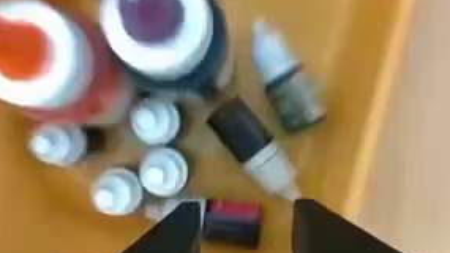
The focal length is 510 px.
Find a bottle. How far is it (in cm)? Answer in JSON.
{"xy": [45, 65], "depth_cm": 12.4}
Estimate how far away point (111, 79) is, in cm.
15.0
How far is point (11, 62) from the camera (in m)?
0.119
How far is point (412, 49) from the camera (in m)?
0.210
